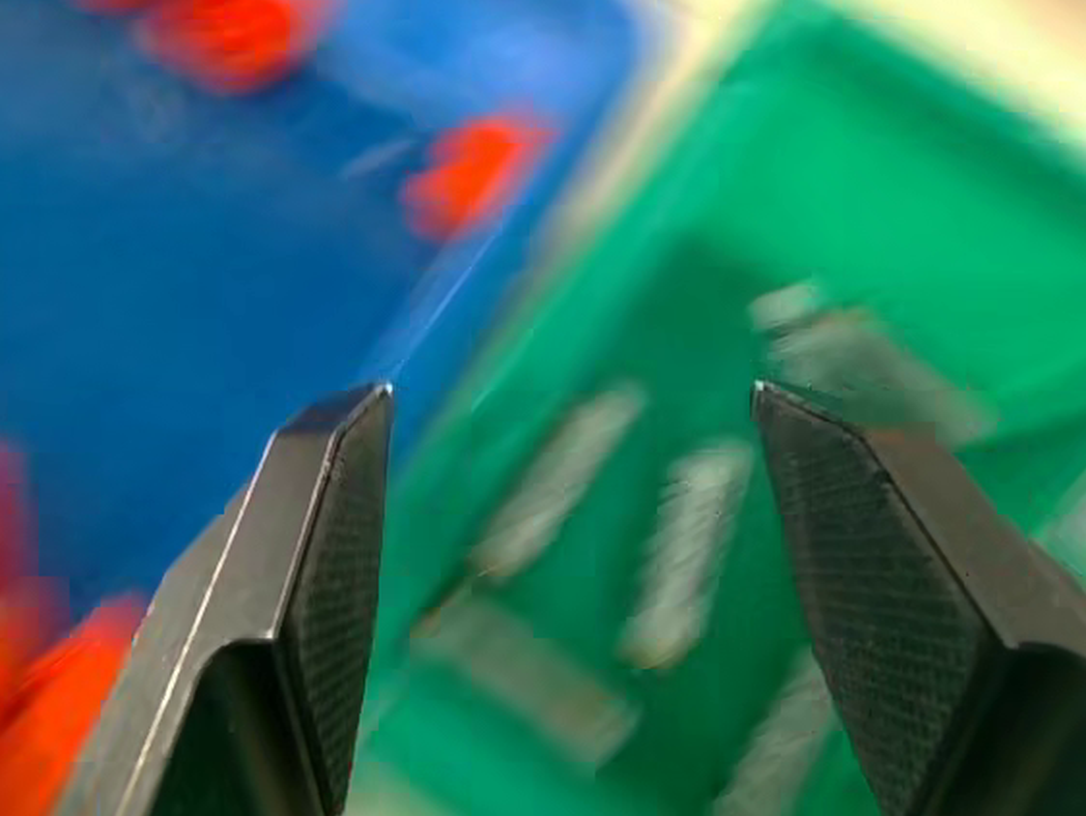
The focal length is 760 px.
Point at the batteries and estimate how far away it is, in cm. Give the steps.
Location: (688, 550)
Endpoints: (651, 668), (719, 441)
Size in the image = sqrt((719 - 651)^2 + (668 - 441)^2) = 237 px
Physical size ≈ 5.6 cm
Distance from the camera = focal length * physical size / size in the image = 760 * 5.6 / 237 = 18.0 cm
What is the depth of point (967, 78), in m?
0.15
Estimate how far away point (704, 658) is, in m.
0.17
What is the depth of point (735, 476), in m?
0.18
